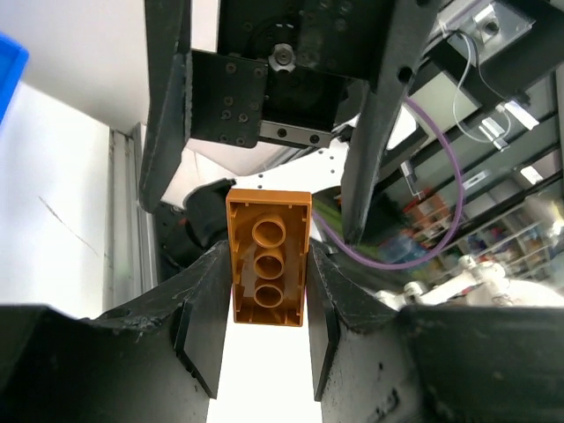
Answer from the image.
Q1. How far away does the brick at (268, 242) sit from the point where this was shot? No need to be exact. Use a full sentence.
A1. The distance from the camera to the brick at (268, 242) is 13 cm.

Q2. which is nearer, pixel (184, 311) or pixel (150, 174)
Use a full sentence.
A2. Between pixel (184, 311) and pixel (150, 174), the one that comes first in depth is pixel (184, 311).

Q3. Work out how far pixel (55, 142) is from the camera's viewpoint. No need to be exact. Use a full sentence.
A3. In camera coordinates, pixel (55, 142) has a depth of 50 cm.

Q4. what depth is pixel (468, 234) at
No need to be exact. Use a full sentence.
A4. Pixel (468, 234) has a depth from the camera of 396 cm.

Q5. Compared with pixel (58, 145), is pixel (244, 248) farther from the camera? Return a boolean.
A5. False

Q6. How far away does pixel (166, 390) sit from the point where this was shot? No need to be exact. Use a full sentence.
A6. The picture puts pixel (166, 390) at a depth of 7 cm.

